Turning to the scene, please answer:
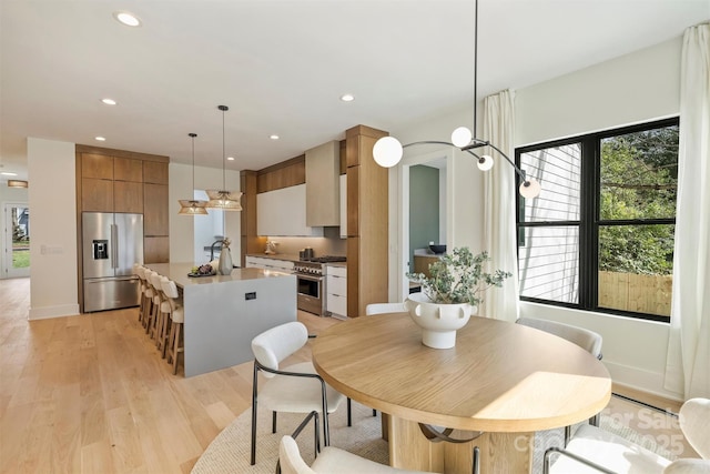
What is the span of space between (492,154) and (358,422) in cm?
295

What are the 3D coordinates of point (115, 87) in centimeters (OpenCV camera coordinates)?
(-245, -153, 322)

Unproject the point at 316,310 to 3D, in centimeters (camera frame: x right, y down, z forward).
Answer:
(-64, 122, 524)

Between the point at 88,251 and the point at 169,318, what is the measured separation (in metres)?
3.09

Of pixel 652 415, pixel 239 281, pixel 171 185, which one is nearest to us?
pixel 652 415

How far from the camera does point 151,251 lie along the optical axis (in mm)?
6047

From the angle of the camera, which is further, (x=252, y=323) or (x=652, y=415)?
(x=252, y=323)

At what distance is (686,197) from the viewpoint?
93.7 inches

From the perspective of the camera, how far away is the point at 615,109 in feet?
9.04

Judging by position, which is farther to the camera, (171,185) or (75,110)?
(171,185)

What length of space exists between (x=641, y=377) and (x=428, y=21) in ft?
10.9

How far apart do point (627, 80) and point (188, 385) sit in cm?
468

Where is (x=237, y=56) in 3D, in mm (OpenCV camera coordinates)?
(-996, -1539, 2676)

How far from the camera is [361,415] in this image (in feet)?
7.82

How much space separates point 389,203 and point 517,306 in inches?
89.2

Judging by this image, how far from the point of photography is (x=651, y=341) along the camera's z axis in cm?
262

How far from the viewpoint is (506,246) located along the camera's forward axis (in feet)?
10.9

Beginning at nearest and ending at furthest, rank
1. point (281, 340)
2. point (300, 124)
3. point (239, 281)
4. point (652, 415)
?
point (281, 340) < point (652, 415) < point (239, 281) < point (300, 124)

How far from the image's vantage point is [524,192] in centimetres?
208

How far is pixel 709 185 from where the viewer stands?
2305 millimetres

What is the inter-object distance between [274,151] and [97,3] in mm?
3793

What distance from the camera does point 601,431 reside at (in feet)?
4.51
